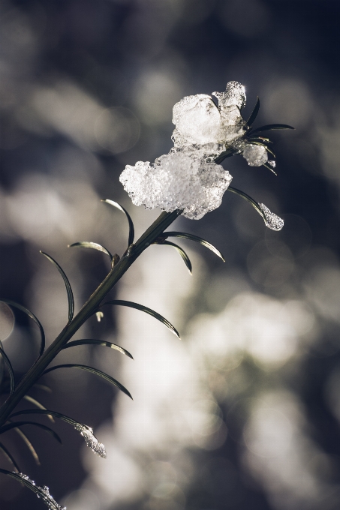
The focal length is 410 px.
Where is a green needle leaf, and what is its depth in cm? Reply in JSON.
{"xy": [91, 371], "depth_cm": 9.3}
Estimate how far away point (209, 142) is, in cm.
8.3
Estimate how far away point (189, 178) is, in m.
0.087
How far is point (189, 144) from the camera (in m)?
0.087
